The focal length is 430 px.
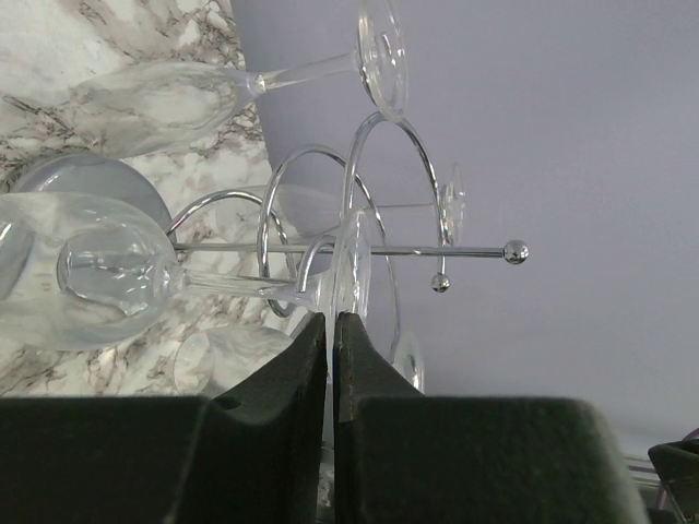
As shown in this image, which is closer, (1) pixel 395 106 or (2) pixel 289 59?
(1) pixel 395 106

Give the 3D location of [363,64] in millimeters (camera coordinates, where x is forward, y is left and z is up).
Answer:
(206, -5, 98)

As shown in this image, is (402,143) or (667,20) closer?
(667,20)

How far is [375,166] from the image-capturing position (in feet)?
1.905

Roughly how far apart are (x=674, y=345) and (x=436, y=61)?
0.482 metres

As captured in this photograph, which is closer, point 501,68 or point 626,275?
point 501,68

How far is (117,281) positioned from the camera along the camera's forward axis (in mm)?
165

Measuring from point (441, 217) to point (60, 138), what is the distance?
279 mm

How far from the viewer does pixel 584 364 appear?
2.040 ft

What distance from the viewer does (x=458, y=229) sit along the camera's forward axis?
13.08 inches

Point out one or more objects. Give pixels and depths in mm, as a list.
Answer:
- rack [470, 251]: 245 mm

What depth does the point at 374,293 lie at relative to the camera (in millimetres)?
680

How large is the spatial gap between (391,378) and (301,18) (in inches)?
21.37

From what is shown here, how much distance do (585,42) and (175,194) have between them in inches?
17.55

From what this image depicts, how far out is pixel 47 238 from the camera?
0.162 metres

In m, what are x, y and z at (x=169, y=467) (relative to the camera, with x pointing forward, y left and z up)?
(0.030, 0.013, -0.014)

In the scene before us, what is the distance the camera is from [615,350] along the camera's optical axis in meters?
0.595

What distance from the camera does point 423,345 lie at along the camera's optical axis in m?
0.698
